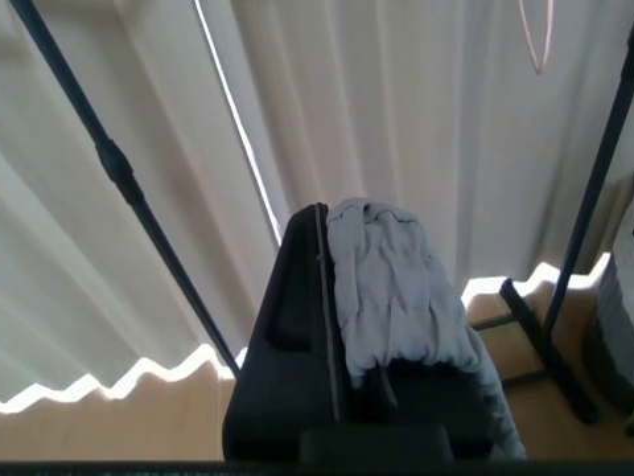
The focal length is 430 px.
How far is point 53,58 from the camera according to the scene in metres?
0.46

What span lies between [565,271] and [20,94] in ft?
3.51

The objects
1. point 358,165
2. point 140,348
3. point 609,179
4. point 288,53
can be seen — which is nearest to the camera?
point 288,53

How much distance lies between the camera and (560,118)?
0.87 metres

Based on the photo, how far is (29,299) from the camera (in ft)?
3.21

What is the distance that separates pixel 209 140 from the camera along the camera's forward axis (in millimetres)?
775

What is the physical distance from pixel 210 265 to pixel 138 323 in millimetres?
275

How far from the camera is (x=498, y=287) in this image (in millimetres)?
1263

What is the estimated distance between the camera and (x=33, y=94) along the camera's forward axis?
670 millimetres

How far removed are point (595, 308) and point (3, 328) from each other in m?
1.43

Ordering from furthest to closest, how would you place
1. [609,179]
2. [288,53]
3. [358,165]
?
[609,179], [358,165], [288,53]

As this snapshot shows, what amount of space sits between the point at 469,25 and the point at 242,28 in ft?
1.18

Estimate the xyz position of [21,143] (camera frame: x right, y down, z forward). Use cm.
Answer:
(-49.3, -15.8, 69.9)

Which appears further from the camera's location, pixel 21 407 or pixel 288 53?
pixel 21 407

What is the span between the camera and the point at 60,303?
3.337 ft

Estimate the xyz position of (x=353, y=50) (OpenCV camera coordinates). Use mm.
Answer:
(58, -302, 701)

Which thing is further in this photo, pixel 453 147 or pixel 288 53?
pixel 453 147

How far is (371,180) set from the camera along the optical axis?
2.906 ft

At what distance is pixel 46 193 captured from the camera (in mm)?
767

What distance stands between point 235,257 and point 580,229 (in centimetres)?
72.1

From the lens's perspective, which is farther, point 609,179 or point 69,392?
point 69,392

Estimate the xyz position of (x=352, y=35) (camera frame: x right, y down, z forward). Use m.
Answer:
(0.054, -0.321, 0.685)

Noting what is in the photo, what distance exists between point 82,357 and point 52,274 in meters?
0.32
